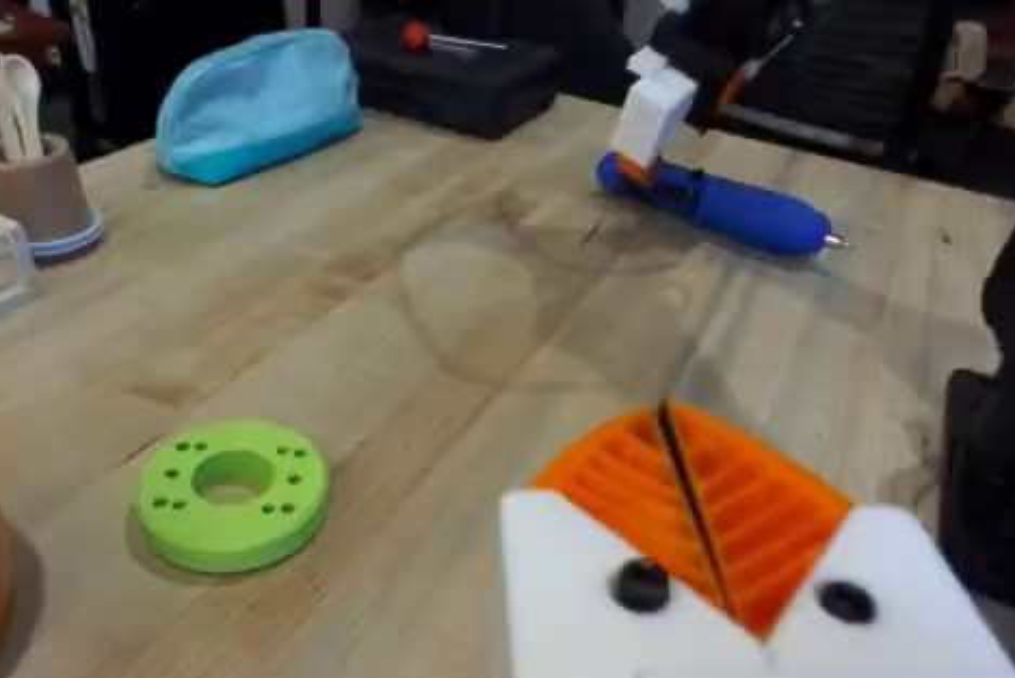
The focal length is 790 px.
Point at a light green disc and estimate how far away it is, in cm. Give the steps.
Location: (219, 531)
Endpoints: (137, 496), (325, 496)
Size in pixels = 325 - 137 = 188 px
Physical size ~ 8.4 cm
Distance from the camera = focal length * physical size / size in pixels = 790 * 8.4 / 188 = 35.3 cm
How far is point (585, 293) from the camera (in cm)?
57.5
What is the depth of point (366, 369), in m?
0.482
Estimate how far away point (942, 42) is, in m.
1.398
